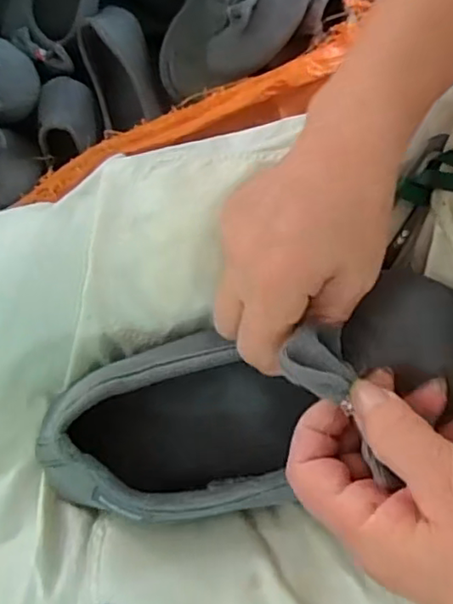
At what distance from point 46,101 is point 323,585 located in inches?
21.25

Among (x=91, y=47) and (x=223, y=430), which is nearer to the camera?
(x=223, y=430)

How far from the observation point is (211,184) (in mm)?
355

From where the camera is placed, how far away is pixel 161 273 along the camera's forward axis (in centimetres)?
34.1

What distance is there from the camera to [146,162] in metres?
0.372

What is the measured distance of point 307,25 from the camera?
596mm

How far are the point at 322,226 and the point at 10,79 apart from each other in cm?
49.0

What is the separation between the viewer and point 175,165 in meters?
0.369

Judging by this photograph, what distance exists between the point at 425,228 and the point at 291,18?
32.8 centimetres

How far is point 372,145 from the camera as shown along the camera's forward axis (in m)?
0.279

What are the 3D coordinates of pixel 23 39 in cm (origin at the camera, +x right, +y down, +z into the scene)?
(-22.8, -29.4, 64.2)

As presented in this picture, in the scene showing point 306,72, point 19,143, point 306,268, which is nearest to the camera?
point 306,268

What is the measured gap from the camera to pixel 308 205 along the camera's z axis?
0.910 feet

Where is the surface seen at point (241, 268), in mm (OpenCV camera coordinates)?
(7, -18, 294)

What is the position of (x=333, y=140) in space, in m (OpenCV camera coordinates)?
(0.050, -0.077, 0.281)

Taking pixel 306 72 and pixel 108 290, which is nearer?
pixel 108 290

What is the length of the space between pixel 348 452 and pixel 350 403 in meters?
0.028

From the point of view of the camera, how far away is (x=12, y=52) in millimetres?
634

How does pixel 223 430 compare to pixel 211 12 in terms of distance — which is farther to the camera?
pixel 211 12

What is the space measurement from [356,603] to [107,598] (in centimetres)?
11.9

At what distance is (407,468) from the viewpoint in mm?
249

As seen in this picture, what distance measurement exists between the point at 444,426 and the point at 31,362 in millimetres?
223

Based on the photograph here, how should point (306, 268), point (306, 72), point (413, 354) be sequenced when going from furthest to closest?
point (306, 72) → point (413, 354) → point (306, 268)
